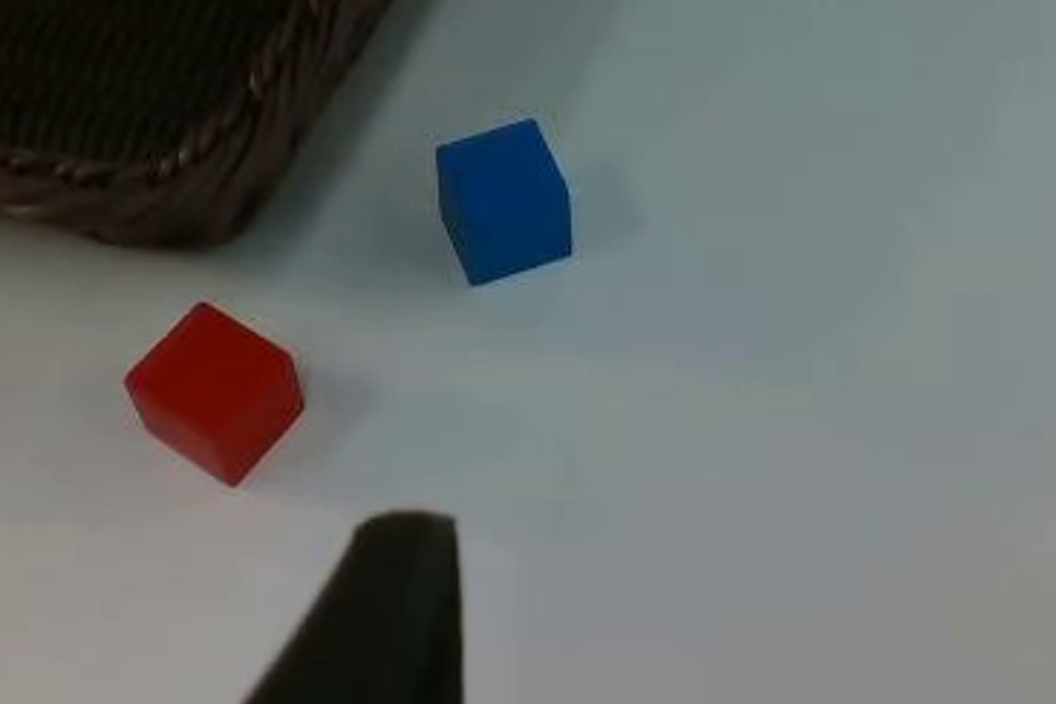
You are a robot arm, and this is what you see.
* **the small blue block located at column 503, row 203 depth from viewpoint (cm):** 46
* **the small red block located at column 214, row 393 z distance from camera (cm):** 43
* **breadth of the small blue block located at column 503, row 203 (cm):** 4
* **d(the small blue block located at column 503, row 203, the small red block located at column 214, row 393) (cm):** 9
